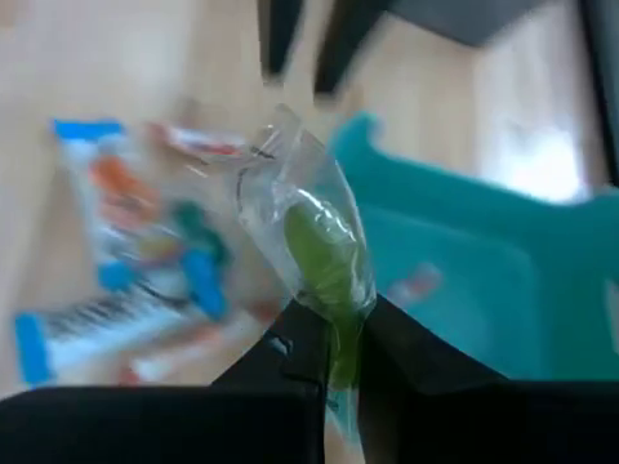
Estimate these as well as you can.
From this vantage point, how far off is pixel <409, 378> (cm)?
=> about 6.1 cm
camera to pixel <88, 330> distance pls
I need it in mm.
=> about 193 mm
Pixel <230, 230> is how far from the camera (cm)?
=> about 24.0 cm
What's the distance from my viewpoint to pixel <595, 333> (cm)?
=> about 25.2 cm
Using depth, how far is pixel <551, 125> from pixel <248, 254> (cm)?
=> about 28.8 cm
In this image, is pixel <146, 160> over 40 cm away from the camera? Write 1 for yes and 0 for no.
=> 0
